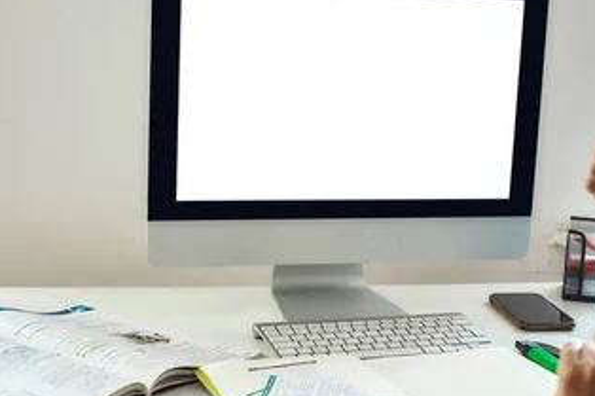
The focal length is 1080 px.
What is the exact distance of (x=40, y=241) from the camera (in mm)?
1798

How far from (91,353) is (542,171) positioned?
0.98 meters

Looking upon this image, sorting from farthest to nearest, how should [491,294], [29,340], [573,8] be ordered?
[573,8] > [491,294] > [29,340]

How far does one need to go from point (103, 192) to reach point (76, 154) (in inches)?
3.0

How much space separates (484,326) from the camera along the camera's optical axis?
1.48m

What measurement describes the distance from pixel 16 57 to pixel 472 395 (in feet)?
3.10

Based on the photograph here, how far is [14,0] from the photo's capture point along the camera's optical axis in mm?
1726

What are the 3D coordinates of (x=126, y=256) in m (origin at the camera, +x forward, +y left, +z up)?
(1.83, 0.29, -0.10)

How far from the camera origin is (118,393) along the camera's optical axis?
1150 millimetres

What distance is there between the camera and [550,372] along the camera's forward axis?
129 cm

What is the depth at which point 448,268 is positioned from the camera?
1930mm

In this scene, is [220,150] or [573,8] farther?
[573,8]

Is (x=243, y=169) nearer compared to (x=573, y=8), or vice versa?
(x=243, y=169)

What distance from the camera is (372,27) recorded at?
1425 millimetres

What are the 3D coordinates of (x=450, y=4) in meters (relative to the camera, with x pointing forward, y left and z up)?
(1.44, -0.20, 0.26)

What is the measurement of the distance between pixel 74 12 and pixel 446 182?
2.20 ft

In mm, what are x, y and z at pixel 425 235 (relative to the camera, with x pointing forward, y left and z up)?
(1500, -179, -53)

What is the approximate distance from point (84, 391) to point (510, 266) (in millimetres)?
1000

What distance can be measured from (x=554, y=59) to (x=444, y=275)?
432 millimetres

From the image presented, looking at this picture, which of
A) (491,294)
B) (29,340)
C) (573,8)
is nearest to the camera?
(29,340)

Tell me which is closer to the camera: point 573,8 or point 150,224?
point 150,224

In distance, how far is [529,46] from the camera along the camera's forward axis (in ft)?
4.83

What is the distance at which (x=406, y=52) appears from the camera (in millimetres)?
1441
